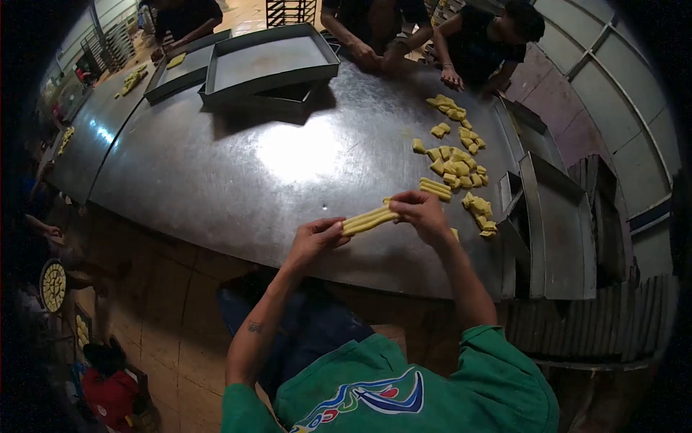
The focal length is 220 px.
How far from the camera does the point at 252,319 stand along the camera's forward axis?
0.329 metres

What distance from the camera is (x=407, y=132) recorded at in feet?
2.058

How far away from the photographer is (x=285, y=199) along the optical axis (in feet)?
1.680

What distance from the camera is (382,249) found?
508 millimetres

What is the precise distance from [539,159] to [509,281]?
1.191 ft

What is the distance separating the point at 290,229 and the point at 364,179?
222 millimetres

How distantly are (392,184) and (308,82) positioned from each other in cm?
39.8

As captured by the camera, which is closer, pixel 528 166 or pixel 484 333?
pixel 484 333

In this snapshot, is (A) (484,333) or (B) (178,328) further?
(B) (178,328)

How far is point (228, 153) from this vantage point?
20.71 inches

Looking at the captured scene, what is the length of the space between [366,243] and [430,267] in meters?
0.169

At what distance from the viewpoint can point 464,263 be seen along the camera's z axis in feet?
1.138

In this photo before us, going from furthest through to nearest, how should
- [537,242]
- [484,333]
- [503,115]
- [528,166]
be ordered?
[503,115] → [528,166] → [537,242] → [484,333]

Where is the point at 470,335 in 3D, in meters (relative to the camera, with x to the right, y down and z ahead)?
(0.202, 0.186, 0.298)

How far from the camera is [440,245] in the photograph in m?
0.366

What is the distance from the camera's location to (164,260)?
113.3 centimetres

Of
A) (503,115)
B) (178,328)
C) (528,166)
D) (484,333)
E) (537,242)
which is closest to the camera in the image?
(484,333)

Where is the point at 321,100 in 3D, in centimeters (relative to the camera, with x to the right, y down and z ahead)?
(-8.9, -38.5, 60.9)

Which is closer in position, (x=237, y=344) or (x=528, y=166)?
(x=237, y=344)

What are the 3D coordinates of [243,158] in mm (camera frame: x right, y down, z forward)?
(-284, -176, 527)

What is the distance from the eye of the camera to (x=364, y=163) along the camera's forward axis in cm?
57.4

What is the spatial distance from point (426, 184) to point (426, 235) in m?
0.227

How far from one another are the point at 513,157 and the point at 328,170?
725 millimetres
